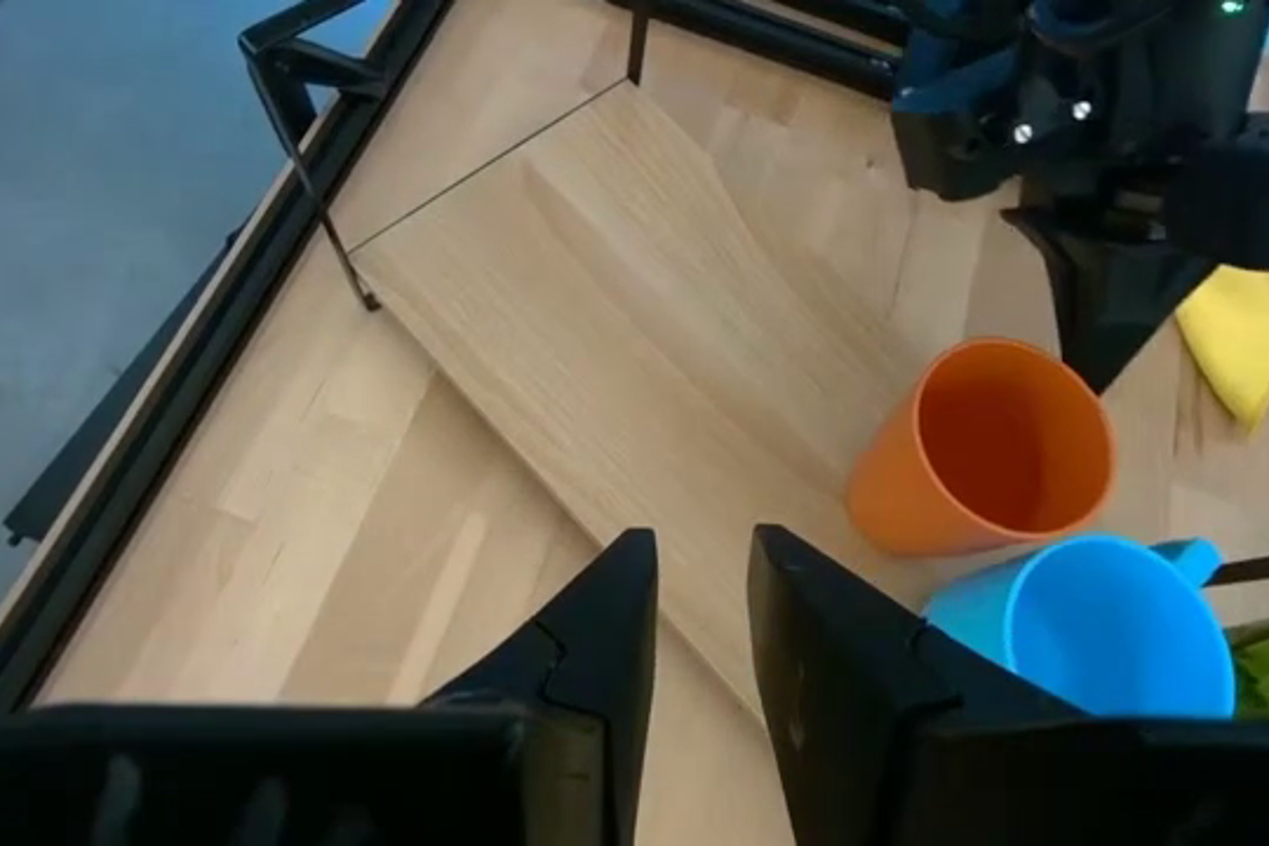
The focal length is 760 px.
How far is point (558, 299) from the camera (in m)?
0.398
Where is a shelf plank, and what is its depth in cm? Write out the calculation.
Position in the image: (654, 309)
Edge pixels: (499, 160), (858, 562)
Span in pixels = sqrt((858 - 499)**2 + (562 - 160)**2) = 539 px
Physical span ~ 28.7 cm
Distance = focal length * physical span / span in pixels = 760 * 28.7 / 539 = 40.5 cm
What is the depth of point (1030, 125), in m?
0.231
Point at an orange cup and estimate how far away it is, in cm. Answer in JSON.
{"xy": [995, 447], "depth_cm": 33.1}
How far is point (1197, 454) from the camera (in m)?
0.454
